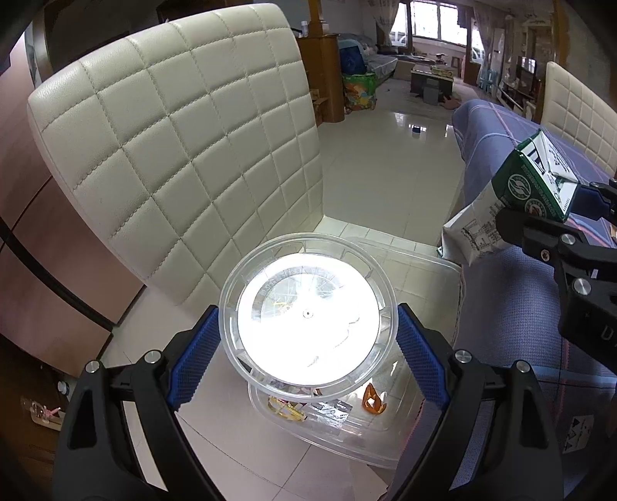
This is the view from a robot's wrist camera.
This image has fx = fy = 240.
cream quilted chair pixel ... (181, 154)
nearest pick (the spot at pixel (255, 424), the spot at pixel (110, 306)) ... the spot at pixel (255, 424)
